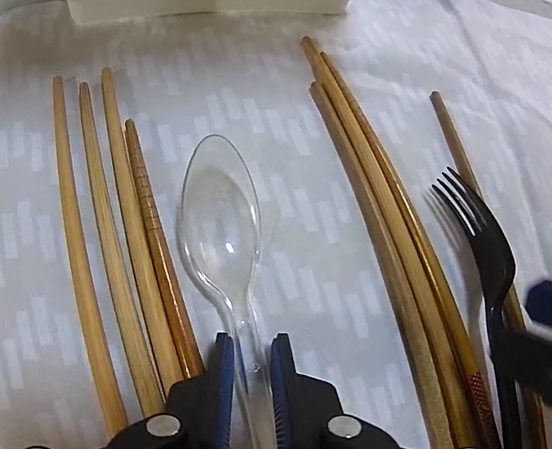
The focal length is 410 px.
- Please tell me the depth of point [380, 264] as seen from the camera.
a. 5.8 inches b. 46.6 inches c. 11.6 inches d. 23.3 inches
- a. 5.8 inches
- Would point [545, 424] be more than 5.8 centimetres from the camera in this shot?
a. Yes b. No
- a. Yes
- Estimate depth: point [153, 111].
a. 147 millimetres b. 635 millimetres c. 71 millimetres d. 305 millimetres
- a. 147 millimetres
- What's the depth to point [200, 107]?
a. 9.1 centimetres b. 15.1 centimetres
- b. 15.1 centimetres
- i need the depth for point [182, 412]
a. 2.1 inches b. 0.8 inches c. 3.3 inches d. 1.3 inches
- c. 3.3 inches
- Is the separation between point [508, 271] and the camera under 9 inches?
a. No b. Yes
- b. Yes
